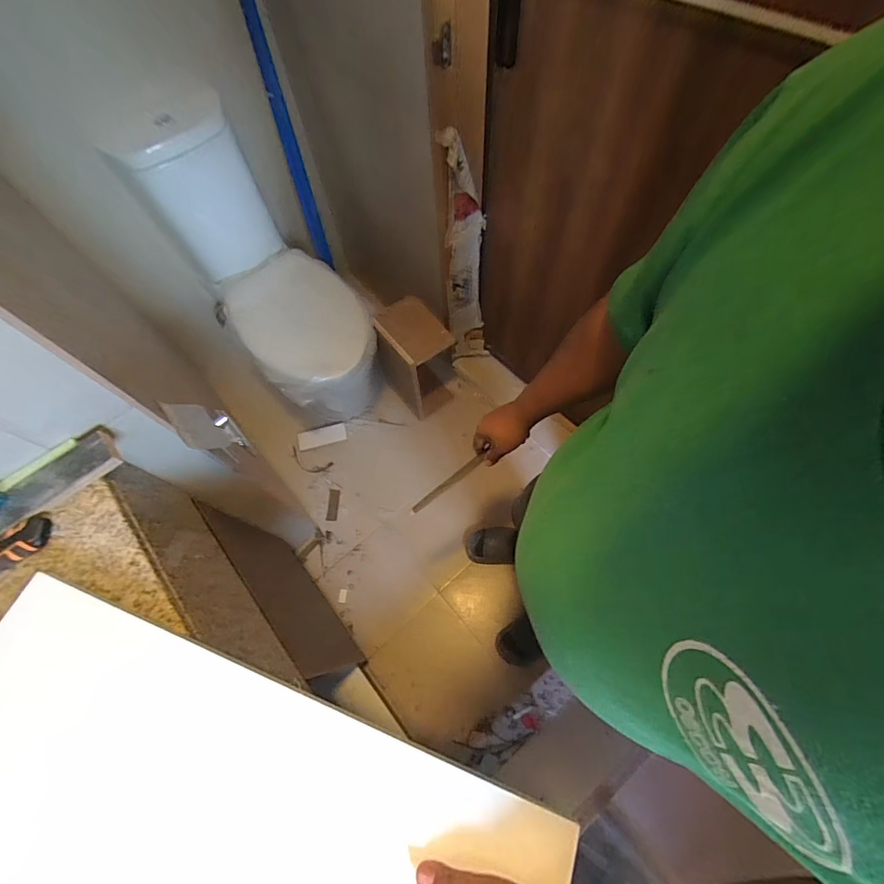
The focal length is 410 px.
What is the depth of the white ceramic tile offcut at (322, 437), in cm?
156.0
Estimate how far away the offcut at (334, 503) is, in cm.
147.2
